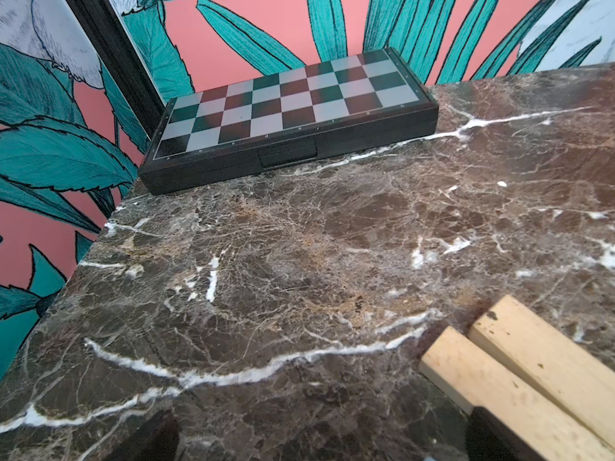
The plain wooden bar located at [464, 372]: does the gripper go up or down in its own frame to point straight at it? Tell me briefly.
The gripper should go down.
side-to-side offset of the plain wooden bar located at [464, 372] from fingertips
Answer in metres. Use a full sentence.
The left-right offset of the plain wooden bar located at [464, 372] with respect to the end effector is 0.068 m to the right.
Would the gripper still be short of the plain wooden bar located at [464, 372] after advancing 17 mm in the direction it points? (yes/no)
Yes
